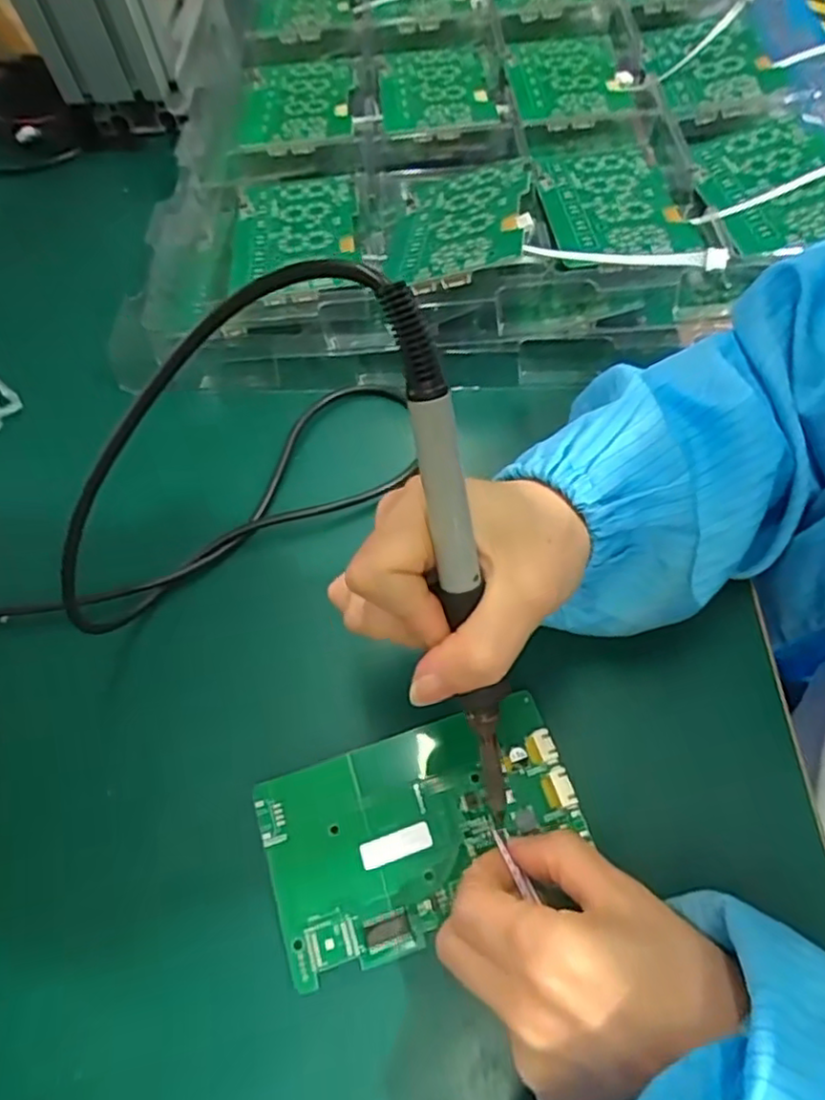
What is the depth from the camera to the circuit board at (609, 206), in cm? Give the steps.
Edges: (550, 231), (699, 231)
Real size across the view ≈ 9.4 cm
Size in pixels = 699 − 550 = 149 px
Focal length ≈ 650 px
Depth = focal length × real size / size in pixels = 650 × 9.4 / 149 = 41.0 cm
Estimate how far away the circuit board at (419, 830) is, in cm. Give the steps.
Edges: (273, 895), (574, 787)
Real size across the view ≈ 13.6 cm
Size in pixels = √((574 − 273)² + (895 − 787)²) = 320 px
Depth = focal length × real size / size in pixels = 650 × 13.6 / 320 = 27.6 cm
